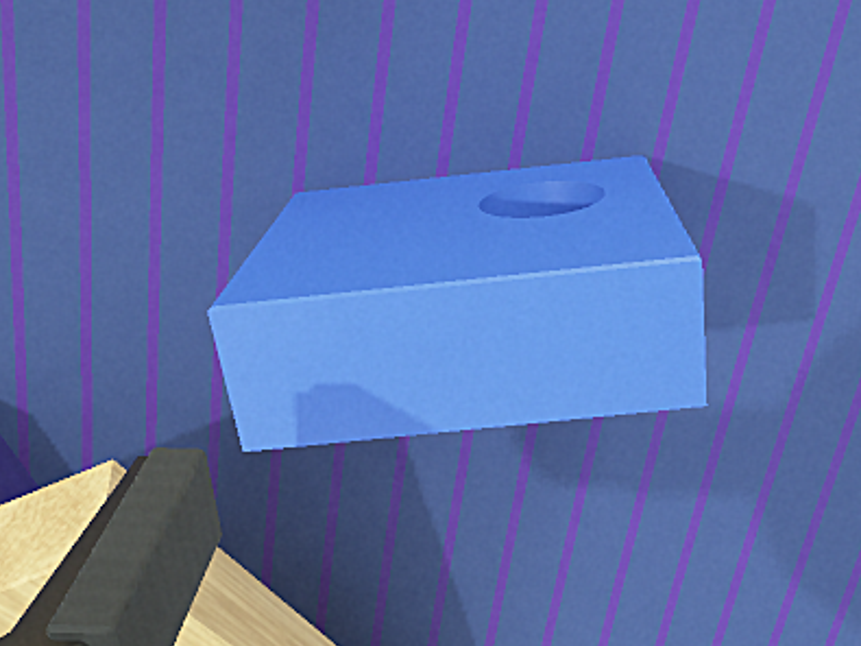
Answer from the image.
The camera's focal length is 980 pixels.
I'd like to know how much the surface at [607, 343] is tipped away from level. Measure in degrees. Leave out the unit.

0

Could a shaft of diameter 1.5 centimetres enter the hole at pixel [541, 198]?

yes

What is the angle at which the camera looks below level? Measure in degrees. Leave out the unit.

67

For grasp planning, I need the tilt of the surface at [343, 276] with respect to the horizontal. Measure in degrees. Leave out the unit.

90

